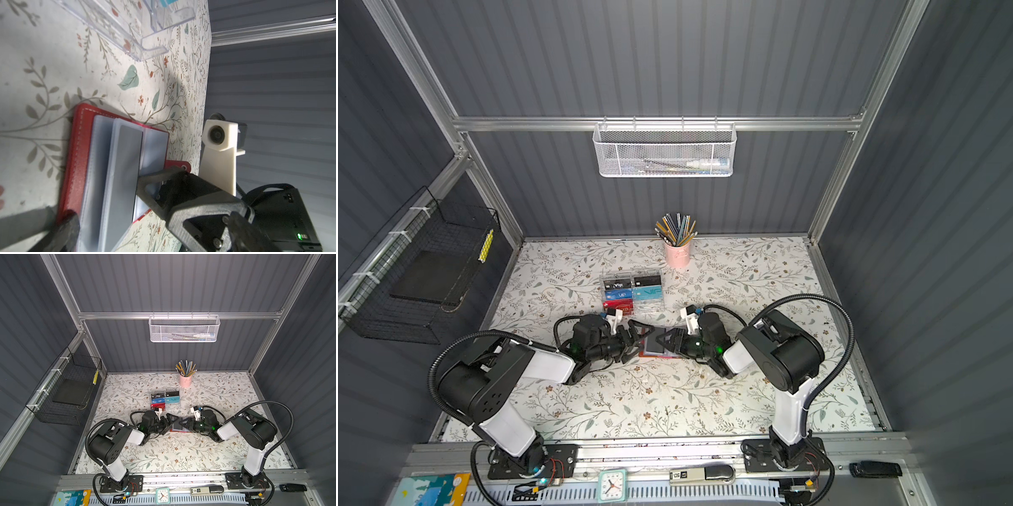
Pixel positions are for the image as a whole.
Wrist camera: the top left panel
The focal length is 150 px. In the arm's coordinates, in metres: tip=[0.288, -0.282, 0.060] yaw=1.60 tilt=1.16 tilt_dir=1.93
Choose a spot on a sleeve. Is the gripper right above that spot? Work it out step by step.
Sleeve: pixel (116, 177)
Going straight down, the gripper lands at: (106, 206)
Gap right in the image: about 0.011 m
Gap up in the image: about 0.017 m
Image right, in the arm's axes = (cos(yaw), sin(yaw)) = (cos(1.60), sin(1.60)) = (-0.029, 1.000)
Image up, in the arm's axes = (-sin(yaw), cos(yaw)) = (-1.000, -0.029)
Move = gap right * image right + gap up * image up = 0.011 * (-0.029, 1.000) + 0.017 * (-1.000, -0.029) = (-0.017, 0.011) m
Goal = tip + move = (0.288, -0.282) + (-0.017, 0.011) = (0.271, -0.271) m
Distance to move = sqrt((-0.017)^2 + 0.011^2) = 0.02025 m
Lined up (within 0.02 m)? 0.02025 >= 0.02, so no
